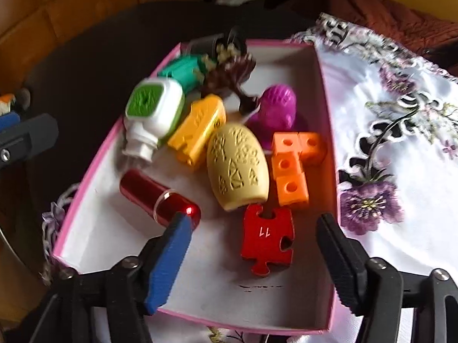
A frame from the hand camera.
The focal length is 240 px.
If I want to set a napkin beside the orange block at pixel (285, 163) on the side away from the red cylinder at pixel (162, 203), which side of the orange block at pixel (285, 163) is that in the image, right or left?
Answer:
right
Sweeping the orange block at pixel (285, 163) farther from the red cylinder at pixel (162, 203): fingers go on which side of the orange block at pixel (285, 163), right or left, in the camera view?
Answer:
left
